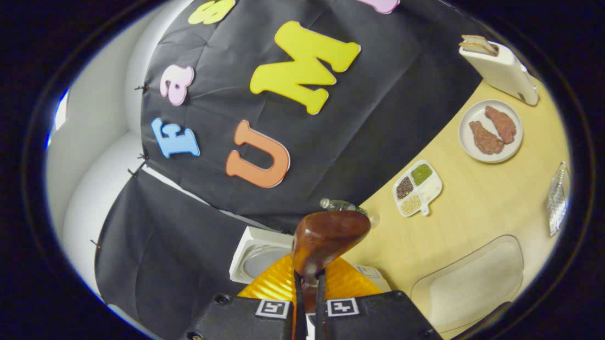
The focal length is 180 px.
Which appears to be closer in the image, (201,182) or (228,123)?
(228,123)

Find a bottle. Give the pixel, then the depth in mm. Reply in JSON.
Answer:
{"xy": [342, 205], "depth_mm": 521}

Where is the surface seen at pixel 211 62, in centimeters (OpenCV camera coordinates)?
(-38.7, -53.0, 54.2)

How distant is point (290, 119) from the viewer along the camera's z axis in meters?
0.656

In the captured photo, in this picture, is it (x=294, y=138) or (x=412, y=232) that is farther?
(x=294, y=138)

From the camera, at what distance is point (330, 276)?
0.092 metres

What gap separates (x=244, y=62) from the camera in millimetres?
533

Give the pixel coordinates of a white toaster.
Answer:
[501, 68]

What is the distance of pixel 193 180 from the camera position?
872 mm

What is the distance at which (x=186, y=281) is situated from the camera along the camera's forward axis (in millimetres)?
726

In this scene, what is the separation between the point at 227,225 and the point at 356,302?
0.998 meters

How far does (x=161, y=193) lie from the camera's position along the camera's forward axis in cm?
82.0

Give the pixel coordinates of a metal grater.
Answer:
[557,199]

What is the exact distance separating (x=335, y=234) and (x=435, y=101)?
69.1 cm

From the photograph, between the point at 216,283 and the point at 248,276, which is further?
the point at 216,283

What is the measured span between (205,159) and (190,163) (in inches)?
4.70

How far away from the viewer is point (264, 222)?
3.169 ft

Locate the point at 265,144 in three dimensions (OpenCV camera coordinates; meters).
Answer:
(-0.156, -0.124, 0.734)

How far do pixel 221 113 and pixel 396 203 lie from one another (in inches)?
31.22

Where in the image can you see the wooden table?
(479, 210)

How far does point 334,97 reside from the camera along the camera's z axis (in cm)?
57.0
